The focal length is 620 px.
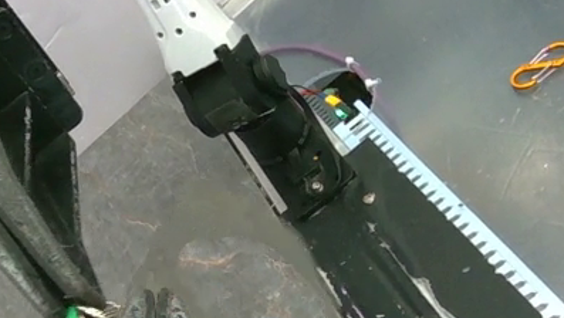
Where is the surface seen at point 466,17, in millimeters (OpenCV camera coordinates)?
(169, -131, 640)

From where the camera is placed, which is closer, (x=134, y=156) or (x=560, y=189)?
(x=560, y=189)

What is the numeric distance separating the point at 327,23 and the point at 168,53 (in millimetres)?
258

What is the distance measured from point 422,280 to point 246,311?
16.3cm

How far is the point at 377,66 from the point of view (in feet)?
2.180

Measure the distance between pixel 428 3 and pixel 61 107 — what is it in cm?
53.5

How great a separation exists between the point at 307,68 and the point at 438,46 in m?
0.141

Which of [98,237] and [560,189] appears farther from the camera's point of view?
[98,237]

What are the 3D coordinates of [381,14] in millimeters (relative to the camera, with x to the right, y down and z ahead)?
(101, -152, 706)

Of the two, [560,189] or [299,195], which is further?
[299,195]

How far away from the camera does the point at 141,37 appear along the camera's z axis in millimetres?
847

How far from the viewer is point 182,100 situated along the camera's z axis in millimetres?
552

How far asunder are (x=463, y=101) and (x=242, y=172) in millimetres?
228

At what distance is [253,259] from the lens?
599 mm

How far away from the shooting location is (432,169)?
55.9 centimetres

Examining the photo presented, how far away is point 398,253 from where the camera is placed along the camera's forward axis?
52.6cm

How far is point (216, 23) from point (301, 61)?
0.677ft

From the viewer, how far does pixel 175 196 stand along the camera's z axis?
2.331 ft

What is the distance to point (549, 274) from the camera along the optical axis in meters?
0.462

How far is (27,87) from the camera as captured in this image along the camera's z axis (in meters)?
0.193

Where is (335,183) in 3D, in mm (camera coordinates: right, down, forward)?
(47, 24, 588)

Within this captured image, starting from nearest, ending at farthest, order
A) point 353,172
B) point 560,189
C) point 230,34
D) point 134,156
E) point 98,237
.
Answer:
point 560,189
point 230,34
point 353,172
point 98,237
point 134,156

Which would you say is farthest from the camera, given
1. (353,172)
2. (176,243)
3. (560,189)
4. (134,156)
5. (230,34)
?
(134,156)
